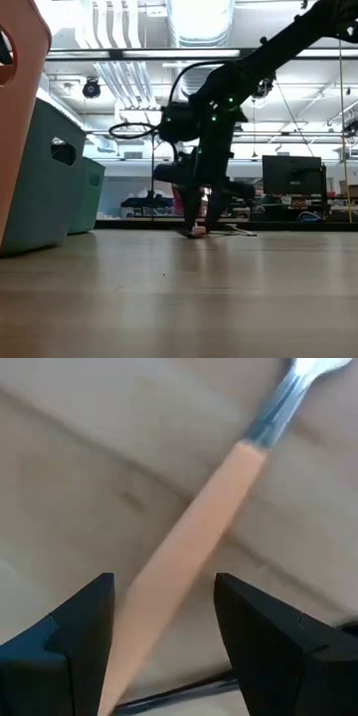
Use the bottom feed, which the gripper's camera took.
claw tip to the orange fork at (195, 547) distance = 1.8 centimetres
